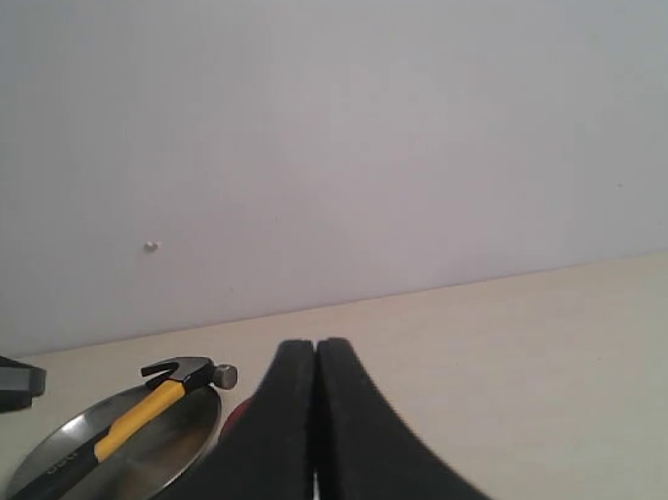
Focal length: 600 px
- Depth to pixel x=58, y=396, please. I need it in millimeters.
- approx. 744 mm
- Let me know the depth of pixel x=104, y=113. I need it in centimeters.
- approx. 68.8 cm
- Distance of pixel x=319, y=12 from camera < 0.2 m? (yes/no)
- no
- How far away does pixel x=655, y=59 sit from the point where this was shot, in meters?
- approx. 0.581 m
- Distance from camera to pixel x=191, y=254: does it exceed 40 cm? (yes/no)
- yes
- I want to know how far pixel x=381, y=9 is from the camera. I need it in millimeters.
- approx. 592 mm
